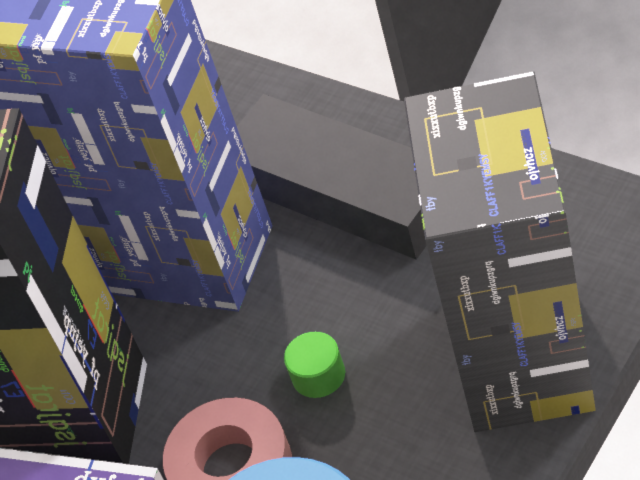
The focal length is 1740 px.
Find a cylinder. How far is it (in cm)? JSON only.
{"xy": [314, 364], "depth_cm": 94.6}
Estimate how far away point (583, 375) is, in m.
0.891
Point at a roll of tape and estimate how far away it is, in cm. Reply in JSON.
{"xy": [220, 432], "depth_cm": 94.2}
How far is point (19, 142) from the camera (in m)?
0.828
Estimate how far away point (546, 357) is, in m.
0.876
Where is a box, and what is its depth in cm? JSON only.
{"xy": [501, 250], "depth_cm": 80.7}
